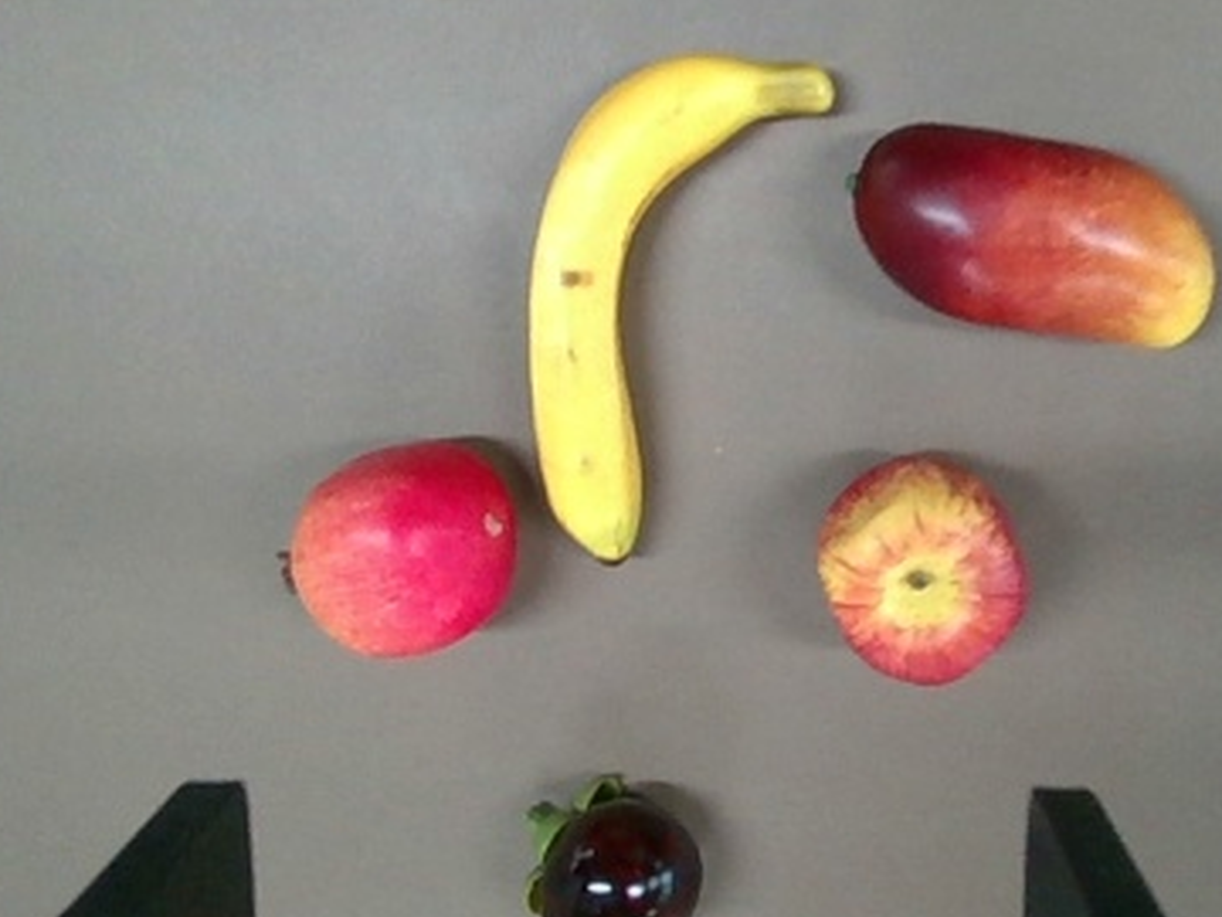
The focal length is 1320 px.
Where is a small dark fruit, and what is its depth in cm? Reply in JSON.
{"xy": [616, 888], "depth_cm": 47.0}
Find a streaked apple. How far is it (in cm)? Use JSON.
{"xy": [918, 548], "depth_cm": 42.3}
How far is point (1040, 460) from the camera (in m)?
0.478
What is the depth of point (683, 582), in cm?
50.3
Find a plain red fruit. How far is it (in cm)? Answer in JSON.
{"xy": [405, 548], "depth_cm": 44.7}
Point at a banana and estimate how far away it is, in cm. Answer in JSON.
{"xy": [667, 113], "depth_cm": 44.9}
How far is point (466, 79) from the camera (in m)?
0.489
